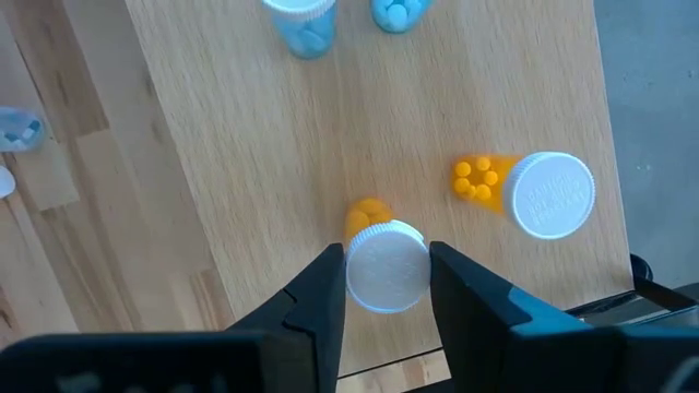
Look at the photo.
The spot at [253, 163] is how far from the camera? About 6.2 inches.
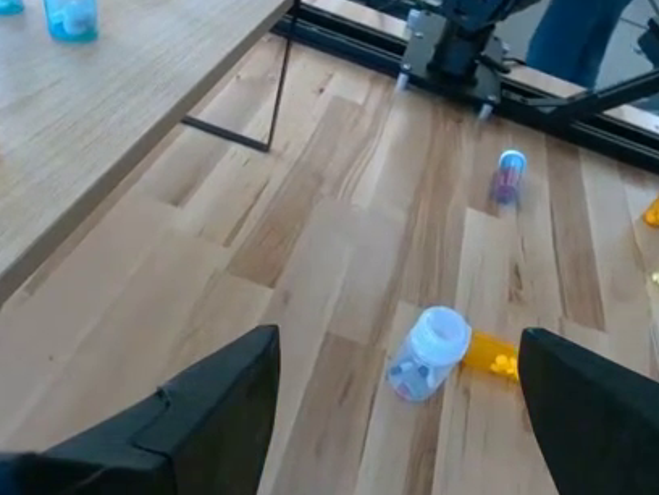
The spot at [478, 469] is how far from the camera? About 12.3 inches.
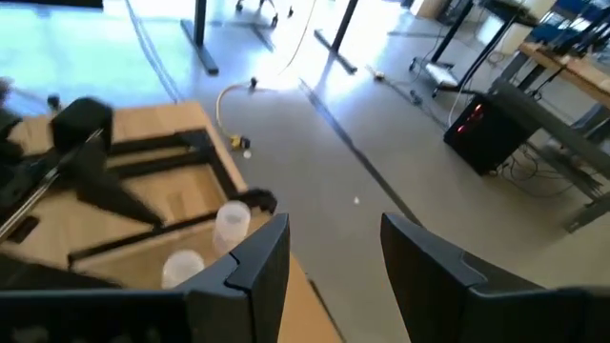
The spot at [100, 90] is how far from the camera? About 73.0 inches.
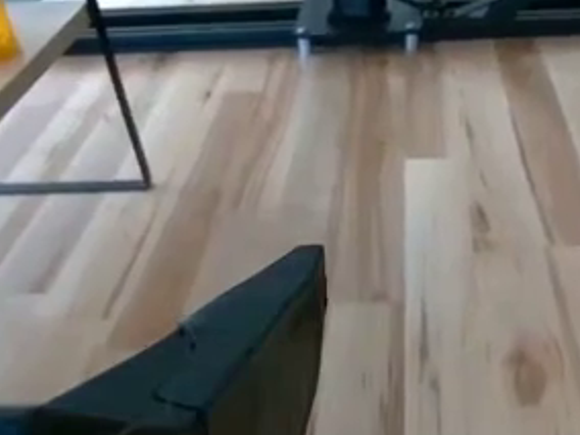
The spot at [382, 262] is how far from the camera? About 16.6 inches.
